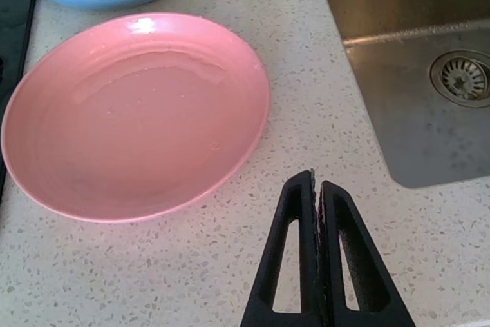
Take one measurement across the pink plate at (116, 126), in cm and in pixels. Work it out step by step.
Real size: about 20.3 cm
Edge pixels: (14, 178), (257, 56)
Size in pixels = sqrt((257 - 14)^2 + (178 - 56)^2) = 272 px
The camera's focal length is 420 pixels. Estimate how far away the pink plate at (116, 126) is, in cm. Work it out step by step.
Distance = focal length * real size / size in pixels = 420 * 20.3 / 272 = 31.3 cm
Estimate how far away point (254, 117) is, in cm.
32.3
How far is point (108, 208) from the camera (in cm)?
29.2
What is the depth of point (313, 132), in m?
0.336
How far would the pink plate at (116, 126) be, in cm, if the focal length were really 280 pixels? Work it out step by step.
Distance = focal length * real size / size in pixels = 280 * 20.3 / 272 = 20.9 cm
